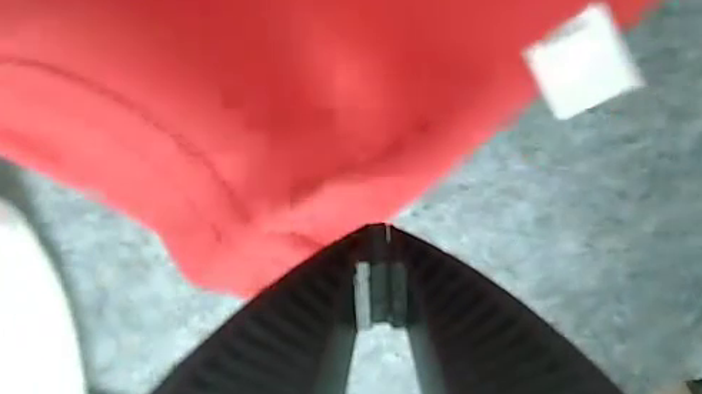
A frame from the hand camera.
Question: The small white tag width?
A) 2.0 cm B) 4.3 cm
Answer: A

Question: Could you estimate how far the small white tag is from the camera?
A) 29.1 cm B) 13.7 cm C) 6.5 cm D) 61.6 cm
Answer: B

